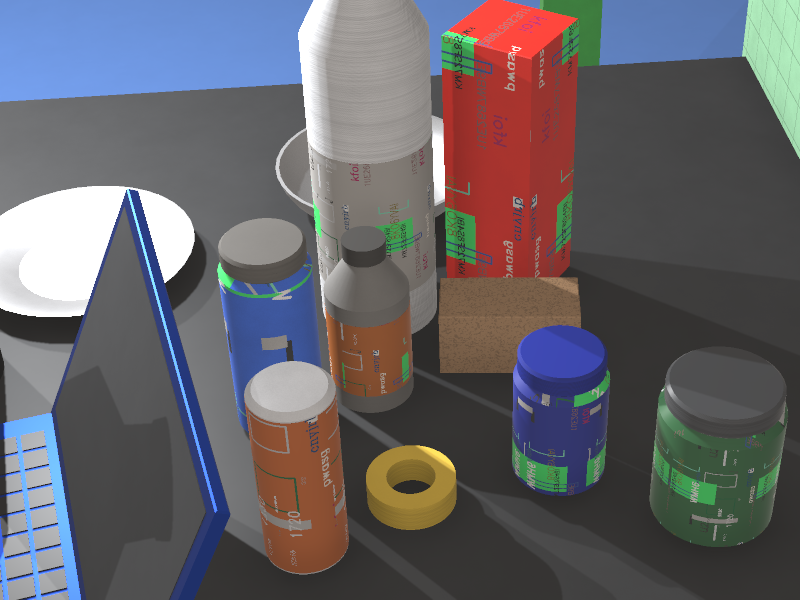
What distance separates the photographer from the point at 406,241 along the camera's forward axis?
1025 millimetres

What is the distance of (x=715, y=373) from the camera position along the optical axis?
2.834 feet

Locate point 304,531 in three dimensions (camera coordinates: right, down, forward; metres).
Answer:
(-0.057, 0.139, 0.864)

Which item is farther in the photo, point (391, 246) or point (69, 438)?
point (391, 246)

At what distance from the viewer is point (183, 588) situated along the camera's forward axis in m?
0.71

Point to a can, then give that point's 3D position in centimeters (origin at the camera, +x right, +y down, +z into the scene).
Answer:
[298,466], at (-5.9, 9.6, 83.1)

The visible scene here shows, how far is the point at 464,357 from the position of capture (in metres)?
1.03

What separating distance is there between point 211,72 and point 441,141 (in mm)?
1916

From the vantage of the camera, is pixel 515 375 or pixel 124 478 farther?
pixel 515 375

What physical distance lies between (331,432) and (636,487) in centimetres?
22.7

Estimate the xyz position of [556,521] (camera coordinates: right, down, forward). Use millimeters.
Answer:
(100, 141, 919)

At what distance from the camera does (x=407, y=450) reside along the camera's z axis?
94.9 centimetres

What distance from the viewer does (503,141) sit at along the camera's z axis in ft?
3.33

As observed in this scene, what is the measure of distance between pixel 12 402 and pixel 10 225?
0.694 ft

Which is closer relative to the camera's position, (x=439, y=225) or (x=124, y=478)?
(x=124, y=478)

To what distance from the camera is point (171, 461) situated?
755mm

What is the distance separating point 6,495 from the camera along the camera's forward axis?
37.01 inches

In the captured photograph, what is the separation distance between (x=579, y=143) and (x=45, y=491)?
0.59 m
